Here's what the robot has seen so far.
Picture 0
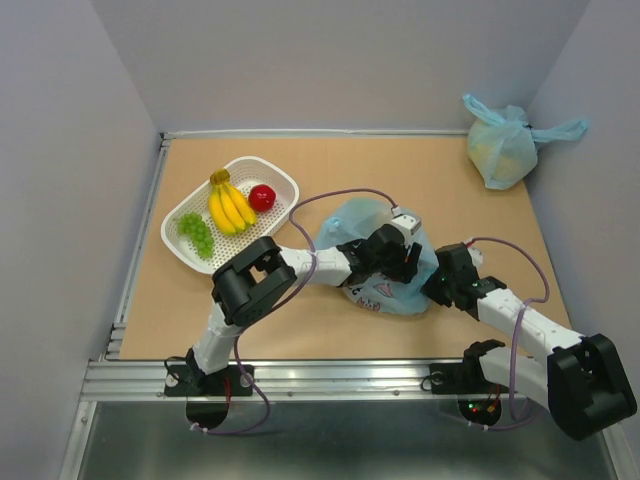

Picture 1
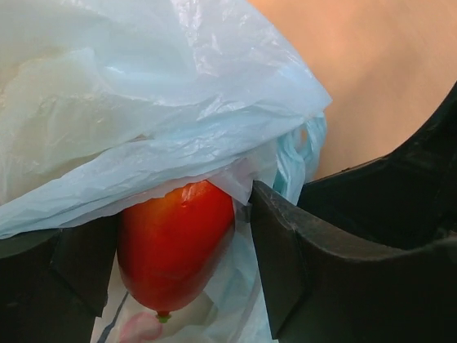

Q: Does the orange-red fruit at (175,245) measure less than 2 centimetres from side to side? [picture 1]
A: no
